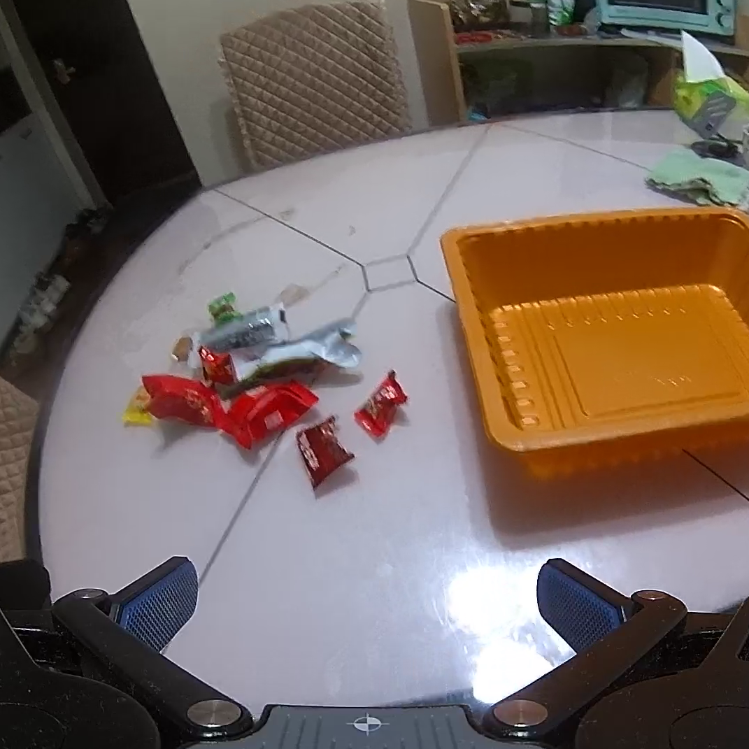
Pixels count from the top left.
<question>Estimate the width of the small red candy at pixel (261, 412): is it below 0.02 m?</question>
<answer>Nope.</answer>
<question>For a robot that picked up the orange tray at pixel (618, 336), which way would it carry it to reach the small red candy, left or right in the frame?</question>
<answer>Left.</answer>
